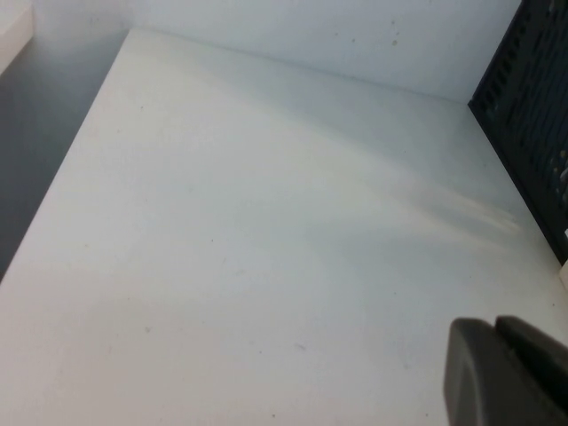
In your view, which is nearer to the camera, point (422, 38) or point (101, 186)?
point (101, 186)

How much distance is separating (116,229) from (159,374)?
0.103m

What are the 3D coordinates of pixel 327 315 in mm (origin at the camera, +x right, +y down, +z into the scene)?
(28, 56, 313)

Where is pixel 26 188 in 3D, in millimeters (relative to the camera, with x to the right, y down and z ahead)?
(-313, -39, 665)

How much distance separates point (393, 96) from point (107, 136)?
318 mm

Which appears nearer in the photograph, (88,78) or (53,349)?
(53,349)

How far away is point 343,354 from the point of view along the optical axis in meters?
0.294

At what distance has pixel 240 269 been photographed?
1.061 ft

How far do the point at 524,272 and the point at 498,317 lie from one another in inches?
2.66

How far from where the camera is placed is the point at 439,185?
1.512 feet

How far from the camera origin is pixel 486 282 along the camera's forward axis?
1.231ft

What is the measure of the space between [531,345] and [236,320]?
0.211 metres

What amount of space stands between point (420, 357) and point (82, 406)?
18.0 centimetres

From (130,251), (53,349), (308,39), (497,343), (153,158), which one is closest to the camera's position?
(497,343)

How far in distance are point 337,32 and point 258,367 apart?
0.397m

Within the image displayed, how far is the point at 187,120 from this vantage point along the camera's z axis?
0.436 meters

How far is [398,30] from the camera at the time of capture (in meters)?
0.559

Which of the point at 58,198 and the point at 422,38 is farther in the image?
the point at 422,38

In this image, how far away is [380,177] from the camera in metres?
0.446

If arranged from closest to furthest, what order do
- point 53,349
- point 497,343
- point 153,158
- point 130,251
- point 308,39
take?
point 497,343, point 53,349, point 130,251, point 153,158, point 308,39

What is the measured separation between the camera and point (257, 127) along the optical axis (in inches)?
17.97

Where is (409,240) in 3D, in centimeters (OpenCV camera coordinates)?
(9.4, 1.5, 38.9)

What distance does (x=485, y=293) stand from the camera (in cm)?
36.6
